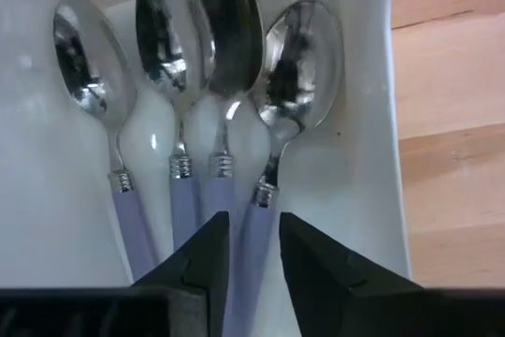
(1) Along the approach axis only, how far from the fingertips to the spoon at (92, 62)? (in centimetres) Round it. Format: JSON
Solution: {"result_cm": 5}
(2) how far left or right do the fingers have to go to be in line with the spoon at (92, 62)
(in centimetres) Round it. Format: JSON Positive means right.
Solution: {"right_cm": -7}
